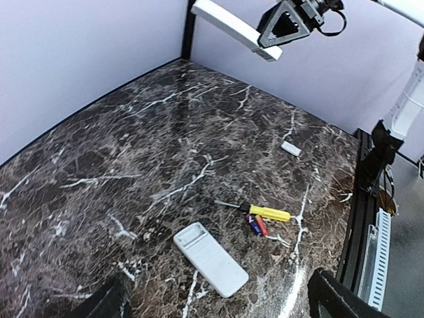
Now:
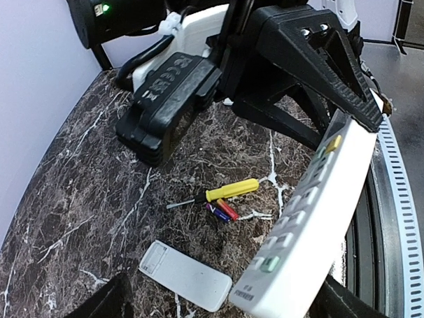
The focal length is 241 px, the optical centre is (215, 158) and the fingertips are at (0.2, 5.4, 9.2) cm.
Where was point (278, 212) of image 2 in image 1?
[295, 244]
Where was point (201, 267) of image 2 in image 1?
[229, 258]
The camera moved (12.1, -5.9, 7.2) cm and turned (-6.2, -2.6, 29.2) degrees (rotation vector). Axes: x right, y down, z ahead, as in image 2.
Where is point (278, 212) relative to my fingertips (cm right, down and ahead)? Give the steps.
In image 1: (295, 244)
Lens distortion: too large to triangulate
Depth by eye ≈ 33.8 cm
Right of the camera ≈ 9.2 cm
Down from the camera ≈ 7.8 cm
From the fingertips = (right, down, depth) − fingertips = (9.2, 7.8, 33.8) − (0.2, 5.4, 9.2) = (9.0, 2.4, 24.6) cm
Is that point where the fingertips would close? no
